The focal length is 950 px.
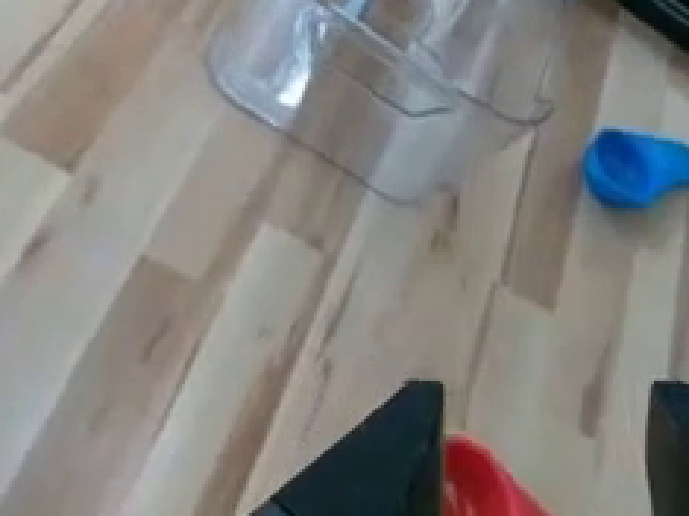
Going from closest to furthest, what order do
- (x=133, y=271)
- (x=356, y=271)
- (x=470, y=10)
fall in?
(x=133, y=271) → (x=356, y=271) → (x=470, y=10)

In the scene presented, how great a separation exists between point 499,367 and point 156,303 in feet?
0.62

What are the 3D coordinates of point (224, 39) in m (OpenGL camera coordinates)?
(-0.064, 0.121, -0.541)

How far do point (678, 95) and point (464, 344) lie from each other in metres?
0.33

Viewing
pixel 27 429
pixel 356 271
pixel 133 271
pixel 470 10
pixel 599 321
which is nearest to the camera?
pixel 27 429

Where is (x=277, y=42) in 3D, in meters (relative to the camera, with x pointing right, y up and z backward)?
(-0.033, 0.112, -0.504)

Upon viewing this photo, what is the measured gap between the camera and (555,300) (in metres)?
0.56

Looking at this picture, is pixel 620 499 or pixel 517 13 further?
pixel 517 13

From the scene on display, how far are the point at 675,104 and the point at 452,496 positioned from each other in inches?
16.80

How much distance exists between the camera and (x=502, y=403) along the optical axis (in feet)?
1.68

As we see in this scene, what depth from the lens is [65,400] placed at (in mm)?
417

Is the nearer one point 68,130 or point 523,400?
point 68,130

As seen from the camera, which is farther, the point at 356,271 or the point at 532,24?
the point at 532,24

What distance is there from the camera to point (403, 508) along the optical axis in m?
0.07

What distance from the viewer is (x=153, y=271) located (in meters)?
0.46

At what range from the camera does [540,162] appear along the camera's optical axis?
0.61 meters

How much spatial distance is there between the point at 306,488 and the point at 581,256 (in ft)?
1.76

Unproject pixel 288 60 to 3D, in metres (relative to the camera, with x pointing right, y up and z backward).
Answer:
(-0.027, 0.104, -0.507)

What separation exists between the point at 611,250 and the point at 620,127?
11.1cm

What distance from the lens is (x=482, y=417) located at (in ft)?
1.64

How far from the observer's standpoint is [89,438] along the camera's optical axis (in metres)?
0.41

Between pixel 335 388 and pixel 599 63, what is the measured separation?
0.36 m

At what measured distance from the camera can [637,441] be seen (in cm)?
54.0
